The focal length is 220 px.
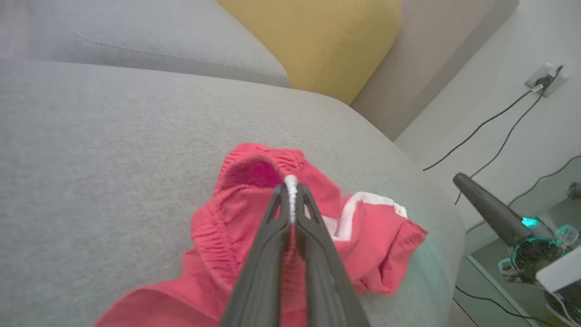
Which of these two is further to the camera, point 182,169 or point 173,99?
point 173,99

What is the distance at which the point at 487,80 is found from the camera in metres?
0.840

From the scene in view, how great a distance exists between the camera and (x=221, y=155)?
0.221 metres

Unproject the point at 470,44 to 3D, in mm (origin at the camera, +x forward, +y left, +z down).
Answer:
(733, -620, -446)

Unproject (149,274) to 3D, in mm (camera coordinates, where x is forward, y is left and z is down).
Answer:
(128, 83, 59)

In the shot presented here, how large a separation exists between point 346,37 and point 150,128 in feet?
2.084

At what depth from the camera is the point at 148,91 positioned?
248 mm

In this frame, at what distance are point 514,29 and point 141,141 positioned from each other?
121.9 centimetres

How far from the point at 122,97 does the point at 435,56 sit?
35.29 inches

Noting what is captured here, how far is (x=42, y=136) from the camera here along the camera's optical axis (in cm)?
15.0

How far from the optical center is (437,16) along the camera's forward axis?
27.93 inches

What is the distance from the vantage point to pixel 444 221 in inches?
16.41

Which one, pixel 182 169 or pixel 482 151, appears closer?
pixel 182 169

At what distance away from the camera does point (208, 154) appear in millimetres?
214

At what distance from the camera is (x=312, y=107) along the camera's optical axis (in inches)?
18.50

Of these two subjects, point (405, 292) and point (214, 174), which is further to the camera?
point (405, 292)

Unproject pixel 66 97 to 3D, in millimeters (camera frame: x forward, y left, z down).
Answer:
(186, 199, -67)

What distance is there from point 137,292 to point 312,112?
0.394m

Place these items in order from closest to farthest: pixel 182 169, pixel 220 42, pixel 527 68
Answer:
pixel 182 169
pixel 220 42
pixel 527 68

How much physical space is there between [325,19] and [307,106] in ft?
1.220

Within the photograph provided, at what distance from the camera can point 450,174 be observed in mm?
960

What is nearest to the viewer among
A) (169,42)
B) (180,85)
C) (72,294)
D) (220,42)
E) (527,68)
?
(72,294)

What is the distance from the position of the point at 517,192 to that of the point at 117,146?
121.5 cm
